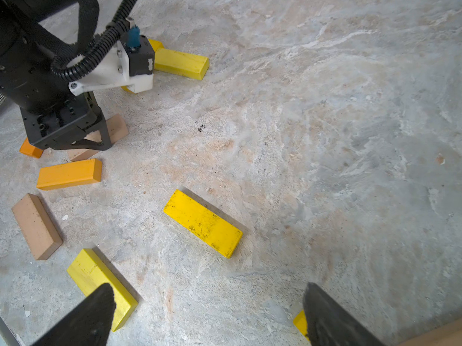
> Which direction and how far sideways to align the fingertips with the yellow block located at (212, 230)? Report lengths in millimetres. Count right as positive.
+7
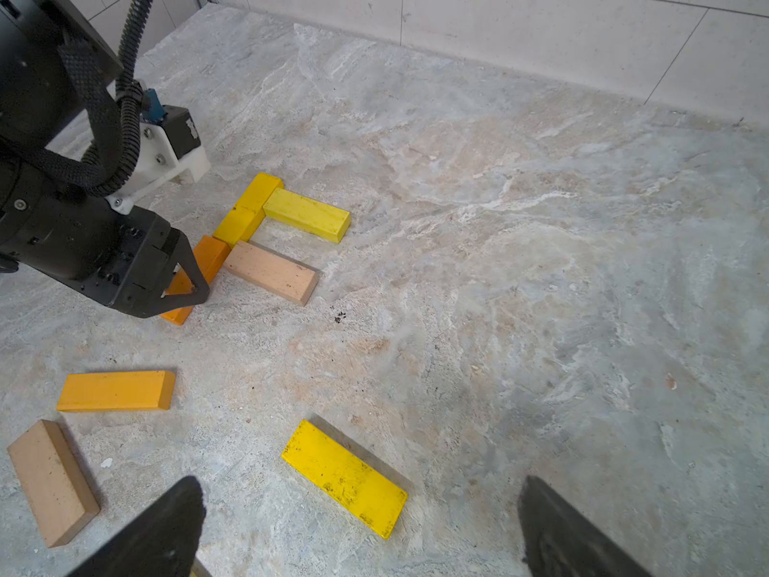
> Which direction and how far sideways to align the fingertips with the orange block located at (210, 253)? Report lengths in millimetres. Use signs: + is right.
-148
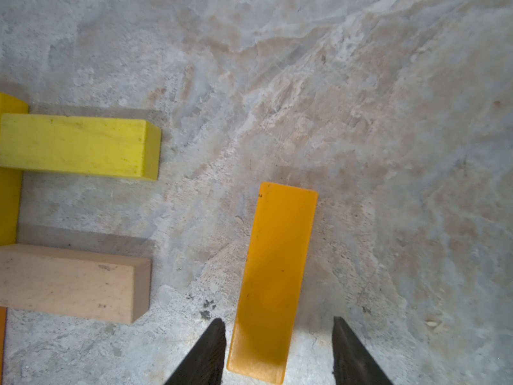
> Which direction and how far sideways to align the fingertips with the yellow block located at (285, 205)? Report lengths in millimetres. Positive means right.
+4
